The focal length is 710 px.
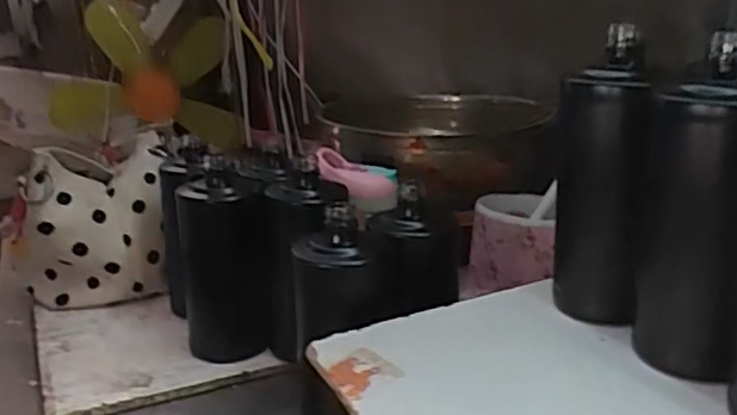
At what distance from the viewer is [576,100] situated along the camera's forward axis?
479mm

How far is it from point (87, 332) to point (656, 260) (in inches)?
22.37

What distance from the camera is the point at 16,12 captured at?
1846 millimetres

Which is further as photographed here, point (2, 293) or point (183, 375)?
point (2, 293)

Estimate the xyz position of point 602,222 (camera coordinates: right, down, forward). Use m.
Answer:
(0.163, 0.010, 0.491)

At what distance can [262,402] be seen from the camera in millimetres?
644

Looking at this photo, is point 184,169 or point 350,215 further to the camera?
point 184,169

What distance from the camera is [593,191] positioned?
0.49 meters

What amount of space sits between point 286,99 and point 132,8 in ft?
0.96

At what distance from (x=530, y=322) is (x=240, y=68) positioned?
0.76 meters

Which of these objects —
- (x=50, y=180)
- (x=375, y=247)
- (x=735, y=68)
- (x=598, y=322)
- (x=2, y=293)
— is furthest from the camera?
(x=2, y=293)

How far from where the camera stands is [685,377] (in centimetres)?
42.2

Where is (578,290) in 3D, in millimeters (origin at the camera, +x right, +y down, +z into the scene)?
(153, 60, 514)

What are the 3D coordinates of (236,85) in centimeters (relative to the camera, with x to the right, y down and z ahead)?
(-21.6, -20.0, 116.8)

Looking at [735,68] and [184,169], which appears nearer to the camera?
[735,68]

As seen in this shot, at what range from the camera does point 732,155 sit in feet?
1.24

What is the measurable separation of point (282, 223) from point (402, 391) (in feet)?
0.81

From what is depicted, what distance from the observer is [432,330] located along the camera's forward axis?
0.49 meters

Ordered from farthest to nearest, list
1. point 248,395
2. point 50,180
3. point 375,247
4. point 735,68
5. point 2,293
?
1. point 2,293
2. point 50,180
3. point 248,395
4. point 375,247
5. point 735,68

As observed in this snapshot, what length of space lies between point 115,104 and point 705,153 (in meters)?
1.04

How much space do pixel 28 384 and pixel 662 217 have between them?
57.3cm

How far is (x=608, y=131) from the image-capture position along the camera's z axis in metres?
0.45

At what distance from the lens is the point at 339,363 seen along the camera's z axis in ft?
1.50
